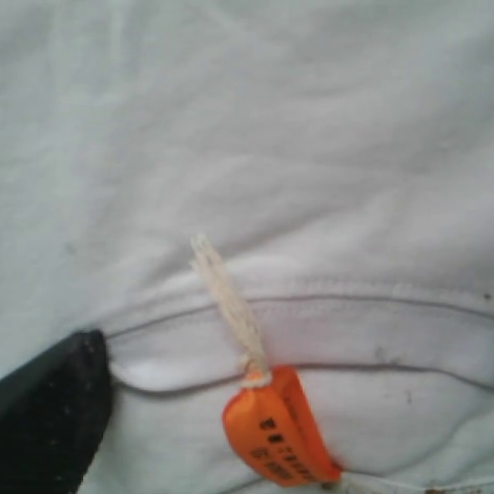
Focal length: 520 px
The orange neck tag at (280, 426) within 1cm of the fingers' ends? Yes or no? -> No.
move needed by the fingertips to reach the ribbed collar at (337, 327), gripper frame
Answer in a sentence. -> From the current fingertip position, the ribbed collar at (337, 327) is reached by moving 0.6cm to the right, 0.8cm up and 0.3cm forward.
